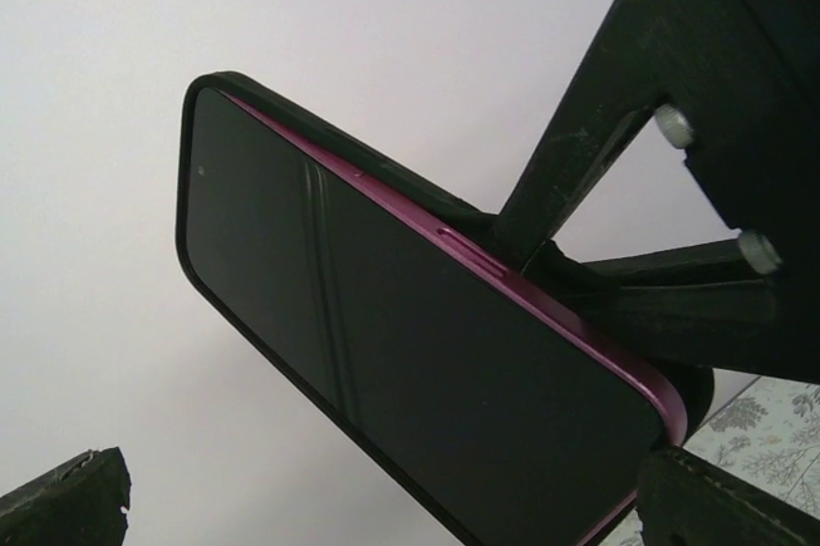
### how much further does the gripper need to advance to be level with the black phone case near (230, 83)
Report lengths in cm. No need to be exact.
8

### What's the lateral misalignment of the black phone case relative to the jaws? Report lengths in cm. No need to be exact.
left 4

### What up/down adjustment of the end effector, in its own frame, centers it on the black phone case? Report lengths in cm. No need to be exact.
up 6

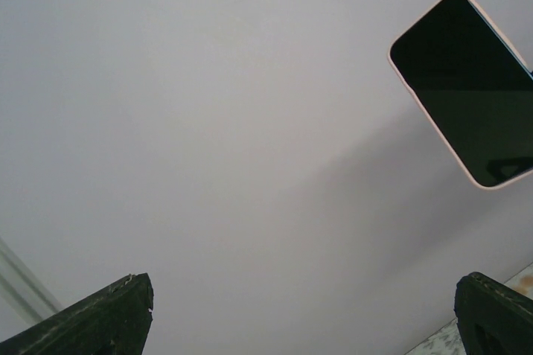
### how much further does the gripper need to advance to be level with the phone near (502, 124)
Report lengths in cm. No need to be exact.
16

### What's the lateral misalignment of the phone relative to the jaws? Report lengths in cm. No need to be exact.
right 15

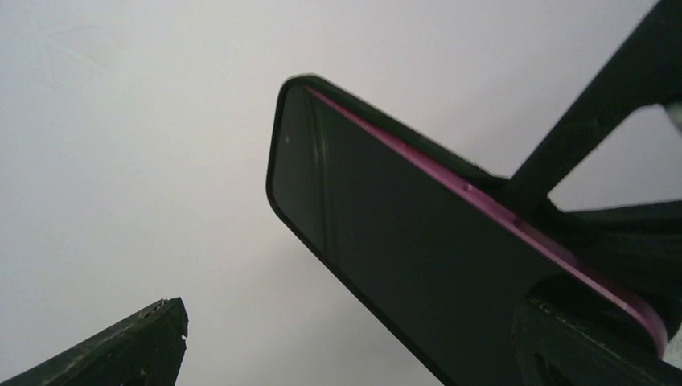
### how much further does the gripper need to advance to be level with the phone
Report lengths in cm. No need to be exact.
3

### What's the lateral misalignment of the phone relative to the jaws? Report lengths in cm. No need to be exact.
right 3

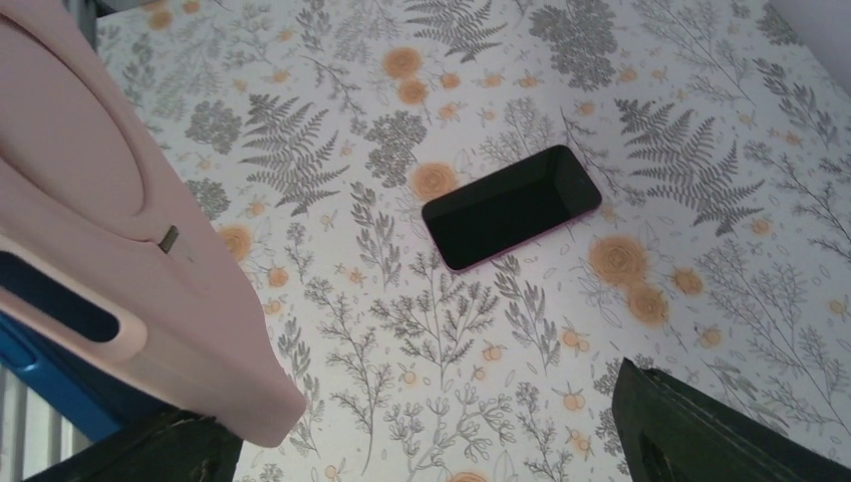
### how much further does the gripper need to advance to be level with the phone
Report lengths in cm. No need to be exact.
29

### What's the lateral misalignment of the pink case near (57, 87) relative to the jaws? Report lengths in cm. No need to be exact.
left 8

